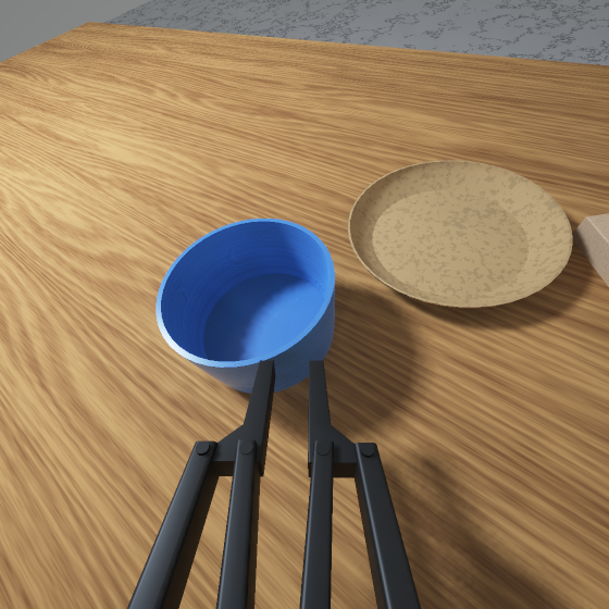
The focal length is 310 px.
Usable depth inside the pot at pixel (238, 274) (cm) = 5.1
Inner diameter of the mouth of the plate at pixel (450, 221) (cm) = 14.9
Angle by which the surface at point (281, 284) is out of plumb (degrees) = 90
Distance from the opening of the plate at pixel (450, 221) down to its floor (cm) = 1.6
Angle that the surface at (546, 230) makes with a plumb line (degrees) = 51
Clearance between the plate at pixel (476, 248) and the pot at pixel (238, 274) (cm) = 3.0
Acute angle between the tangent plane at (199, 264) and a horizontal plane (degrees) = 86
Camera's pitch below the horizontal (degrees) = 56
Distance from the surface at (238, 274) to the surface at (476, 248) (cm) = 18.2
